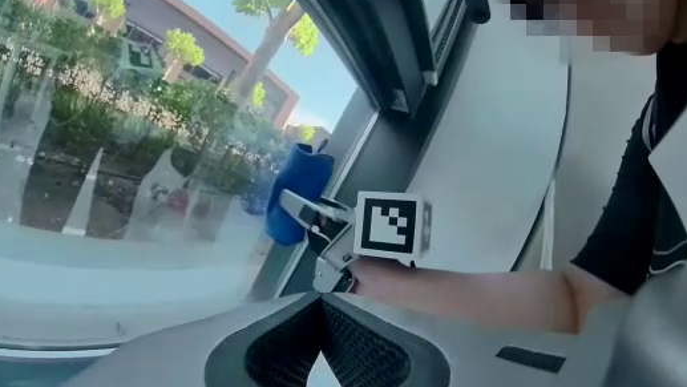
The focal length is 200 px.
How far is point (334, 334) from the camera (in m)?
0.088
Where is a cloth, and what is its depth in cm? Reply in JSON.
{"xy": [298, 189], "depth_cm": 27.0}
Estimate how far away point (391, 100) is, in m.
0.385
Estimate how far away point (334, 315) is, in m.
0.088
